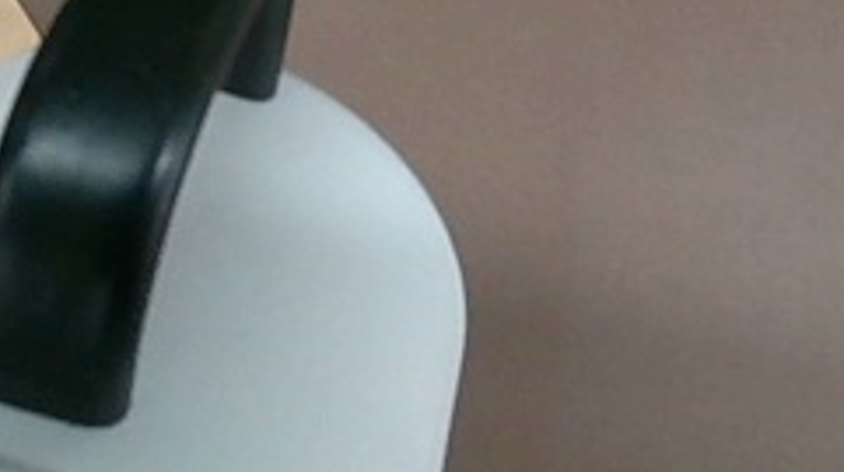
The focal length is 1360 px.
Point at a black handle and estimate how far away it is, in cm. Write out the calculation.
Pixel: (127, 152)
Edge pixels: (14, 97), (183, 174)
Size in the image = √((183 - 14)² + (174 - 97)²) = 186 px
Real size ≈ 1.8 cm
Depth = focal length × real size / size in the image = 1360 × 1.8 / 186 = 13.2 cm
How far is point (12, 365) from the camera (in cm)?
13.2
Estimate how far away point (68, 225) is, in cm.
12.7
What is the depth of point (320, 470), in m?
0.150
